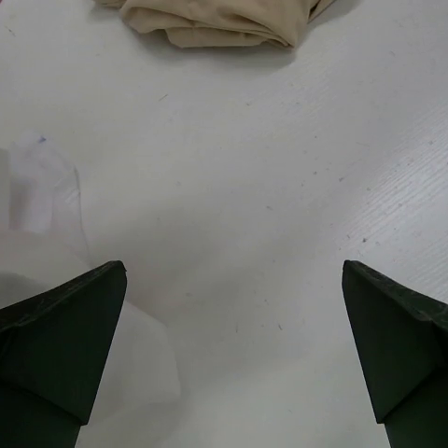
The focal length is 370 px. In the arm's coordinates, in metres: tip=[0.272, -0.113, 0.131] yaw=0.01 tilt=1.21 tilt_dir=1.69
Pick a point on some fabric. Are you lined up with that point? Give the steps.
Fabric: at (202, 22)
Going straight down, the gripper lands at: (283, 300)
Error right in the image ≈ -0.053 m
Error up in the image ≈ 0.225 m
Image right, in the arm's axes = (cos(yaw), sin(yaw)) = (cos(0.01), sin(0.01)) = (1.000, 0.010)
Image up, in the arm's axes = (-sin(yaw), cos(yaw)) = (-0.010, 1.000)
Move = error right × image right + error up × image up = -0.053 × (1.000, 0.010) + 0.225 × (-0.010, 1.000) = (-0.055, 0.224) m
New position = tip + move = (0.272, -0.113) + (-0.055, 0.224) = (0.217, 0.111) m
Length of the move = √((-0.055)² + 0.224²) = 0.231 m
Lined up (within 0.02 m)? 0.231 ≥ 0.02, so no
